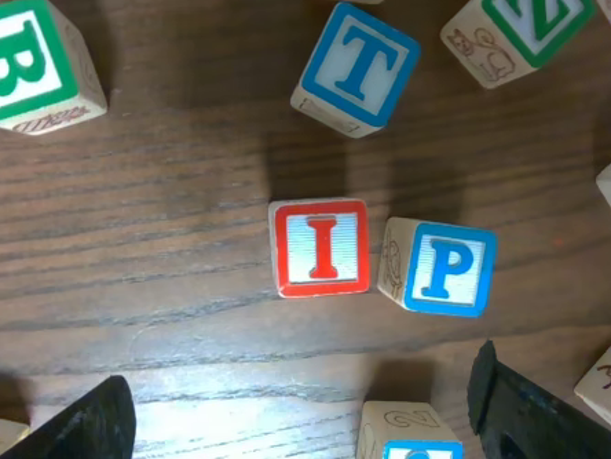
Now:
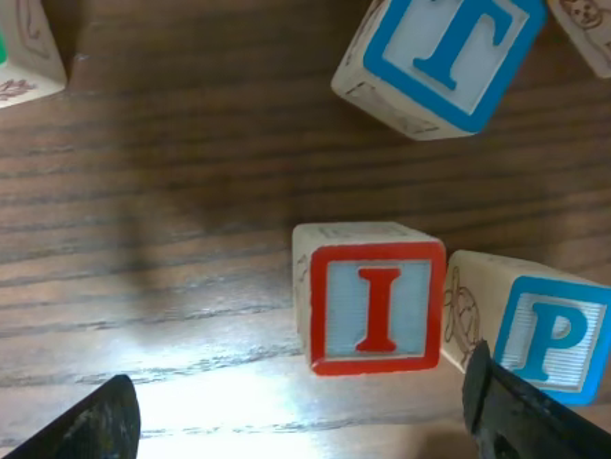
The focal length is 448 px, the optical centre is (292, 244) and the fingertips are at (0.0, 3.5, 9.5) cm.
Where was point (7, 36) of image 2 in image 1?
[78, 79]
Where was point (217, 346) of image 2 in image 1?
[216, 294]
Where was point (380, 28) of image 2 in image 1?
[311, 62]
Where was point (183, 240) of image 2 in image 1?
[190, 215]
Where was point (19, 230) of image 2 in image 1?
[76, 212]
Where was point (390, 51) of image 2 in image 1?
[319, 77]
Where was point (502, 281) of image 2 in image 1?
[411, 229]
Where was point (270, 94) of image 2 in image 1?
[247, 110]
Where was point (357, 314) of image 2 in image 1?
[308, 251]
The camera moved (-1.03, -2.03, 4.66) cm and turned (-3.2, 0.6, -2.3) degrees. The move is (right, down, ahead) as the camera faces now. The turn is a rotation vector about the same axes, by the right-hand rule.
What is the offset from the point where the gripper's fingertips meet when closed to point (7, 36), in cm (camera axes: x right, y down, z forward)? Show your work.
Match in image 1: (78, 79)
Lens distortion: small
Without the rotation = (78, 79) rotated by (3.2, -0.6, 2.3) degrees = (75, 40)
Parallax in x = 75 - 7 = 68 px
Pixels from centre = 75 - 292 = -217 px
Depth = (focal length · move right - pixels from centre · move ahead) / parallax = (448 · (-1.03) - (-217) · 4.66) / 68 = (-461.44 - (-1011.22)) / 68 = 549.78 / 68 = 8.1 cm
Right of the camera = (x - centre x) · depth / focal length = (7 - 292) · 8.1 / 448 = -5.2 cm
Down from the camera = (y - centre y) · depth / focal length = (36 - 244) · 8.1 / 448 = -3.8 cm
From the fingertips = (right, down, depth) - fingertips = (-5.2, -3.8, 8.1) - (0.0, 3.5, 9.5) = (-5.2, -7.3, -1.4) cm
If I closed now, would that point be between the fingertips? no
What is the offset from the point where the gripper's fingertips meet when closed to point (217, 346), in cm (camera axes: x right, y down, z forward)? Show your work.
Match in image 1: (216, 294)
Lens distortion: small
Without the rotation = (216, 294) rotated by (3.2, -0.6, 2.3) degrees = (210, 266)
Parallax in y = 266 - 346 = -80 px
Pixels from centre = 266 - 244 = 22 px
Depth = (focal length · move down - pixels from centre · move ahead) / parallax = (448 · (-2.03) - 22 · 4.66) / (-80) = (-909.44 - 102.52) / (-80) = -1011.96 / (-80) = 12.6 cm
Right of the camera = (x - centre x) · depth / focal length = (217 - 292) · 12.6 / 448 = -2.1 cm
Down from the camera = (y - centre y) · depth / focal length = (346 - 244) · 12.6 / 448 = 2.9 cm
From the fingertips = (right, down, depth) - fingertips = (-2.1, 2.9, 12.6) - (0.0, 3.5, 9.5) = (-2.1, -0.6, 3.1) cm
If I closed now, would that point be between the fingertips? no
